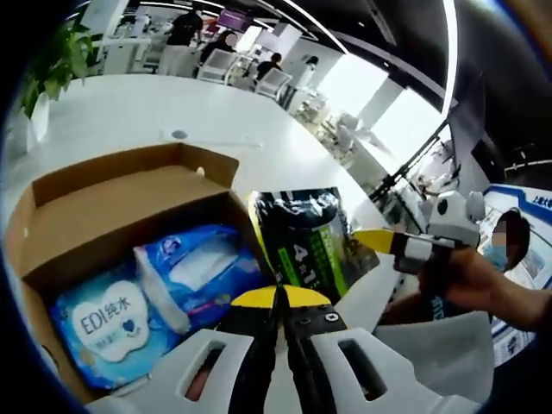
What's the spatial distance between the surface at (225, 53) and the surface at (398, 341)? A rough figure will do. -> It's about 282cm.
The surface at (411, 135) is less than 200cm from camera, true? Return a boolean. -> false
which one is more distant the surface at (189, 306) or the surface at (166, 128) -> Probably the surface at (166, 128).
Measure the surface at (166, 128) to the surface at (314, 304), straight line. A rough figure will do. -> Around 48cm.
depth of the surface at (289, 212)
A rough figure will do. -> About 15cm.
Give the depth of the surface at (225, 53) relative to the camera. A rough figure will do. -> Somewhere near 165cm.
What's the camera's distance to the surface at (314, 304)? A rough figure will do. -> 8cm, roughly.
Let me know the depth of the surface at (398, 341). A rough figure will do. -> Its depth is about 23cm.
